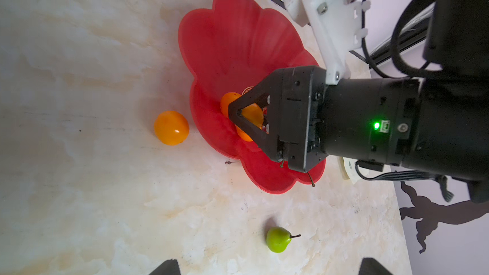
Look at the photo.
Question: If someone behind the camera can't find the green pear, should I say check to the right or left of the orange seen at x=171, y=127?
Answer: right

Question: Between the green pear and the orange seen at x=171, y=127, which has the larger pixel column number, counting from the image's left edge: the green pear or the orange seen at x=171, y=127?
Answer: the green pear

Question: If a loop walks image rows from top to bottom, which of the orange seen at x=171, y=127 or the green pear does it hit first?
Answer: the orange

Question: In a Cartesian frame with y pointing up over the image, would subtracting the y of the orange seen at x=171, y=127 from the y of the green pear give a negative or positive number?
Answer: negative

